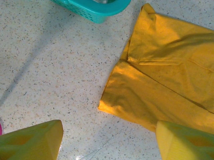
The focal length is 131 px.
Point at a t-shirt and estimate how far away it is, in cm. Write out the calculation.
Position in the image: (160, 83)
Opposite edges: (150, 130), (194, 24)
Size in the image = sqrt((194 - 150)**2 + (130 - 24)**2) = 115 px
Actual size ~ 22.1 cm
Depth = focal length * actual size / size in the image = 131 * 22.1 / 115 = 25.2 cm
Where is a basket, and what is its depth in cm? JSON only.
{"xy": [97, 8], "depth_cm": 14.6}
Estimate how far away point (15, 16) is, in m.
0.242
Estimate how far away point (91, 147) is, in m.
0.234
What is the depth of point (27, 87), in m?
0.234
